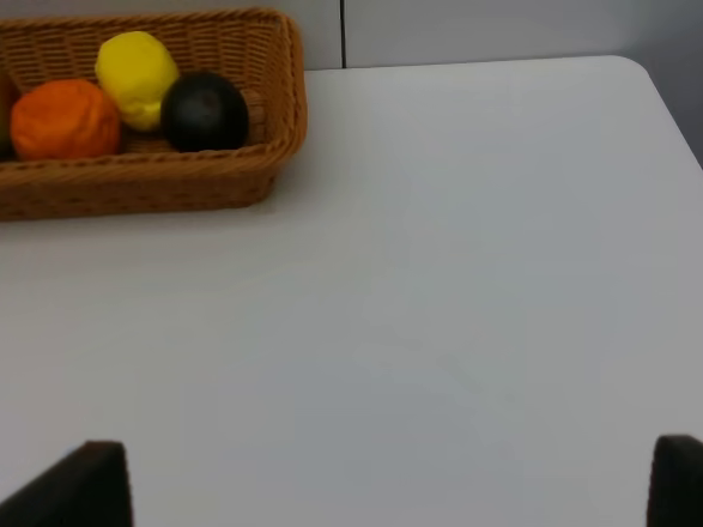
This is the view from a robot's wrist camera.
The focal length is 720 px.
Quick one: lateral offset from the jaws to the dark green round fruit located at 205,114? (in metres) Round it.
0.12 left
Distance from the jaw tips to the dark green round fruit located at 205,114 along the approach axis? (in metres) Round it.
0.42
